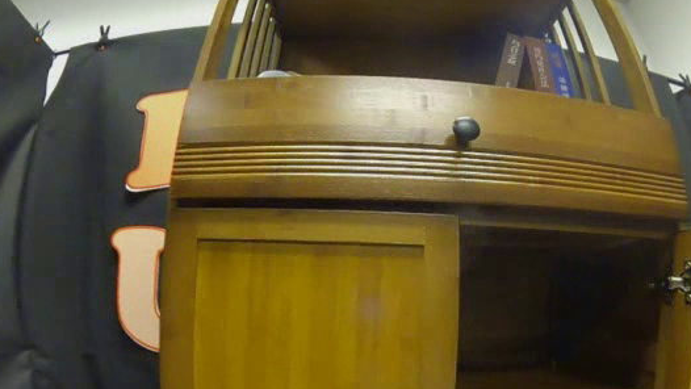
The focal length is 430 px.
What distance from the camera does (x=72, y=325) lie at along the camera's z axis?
78.2 centimetres

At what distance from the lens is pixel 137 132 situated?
37.22 inches

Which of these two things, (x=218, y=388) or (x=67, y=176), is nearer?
(x=218, y=388)

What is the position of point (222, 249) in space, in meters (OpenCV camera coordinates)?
(-0.110, 0.053, 0.363)

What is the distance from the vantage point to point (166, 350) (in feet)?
1.085

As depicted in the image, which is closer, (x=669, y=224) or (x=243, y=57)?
(x=669, y=224)

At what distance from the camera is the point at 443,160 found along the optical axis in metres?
0.377

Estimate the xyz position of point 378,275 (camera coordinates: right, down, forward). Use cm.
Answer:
(2.9, 7.9, 35.4)

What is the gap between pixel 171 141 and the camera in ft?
3.044

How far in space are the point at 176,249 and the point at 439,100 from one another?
11.61 inches

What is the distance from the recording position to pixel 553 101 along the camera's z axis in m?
0.399

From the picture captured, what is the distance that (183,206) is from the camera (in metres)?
0.379

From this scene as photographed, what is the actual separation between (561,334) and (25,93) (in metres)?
1.396

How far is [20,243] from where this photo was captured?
76.8cm

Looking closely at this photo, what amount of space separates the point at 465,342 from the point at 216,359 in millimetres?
461

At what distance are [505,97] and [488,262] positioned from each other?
38.1 centimetres

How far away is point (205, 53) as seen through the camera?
0.469m

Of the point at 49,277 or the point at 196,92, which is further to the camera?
the point at 49,277

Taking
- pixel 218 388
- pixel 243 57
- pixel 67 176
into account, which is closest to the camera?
pixel 218 388

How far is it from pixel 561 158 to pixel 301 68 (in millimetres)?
613

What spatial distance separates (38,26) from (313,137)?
1244mm

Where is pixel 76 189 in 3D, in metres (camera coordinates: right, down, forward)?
(-0.661, -0.045, 0.894)

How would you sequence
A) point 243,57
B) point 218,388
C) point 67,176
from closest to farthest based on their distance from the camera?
point 218,388
point 243,57
point 67,176
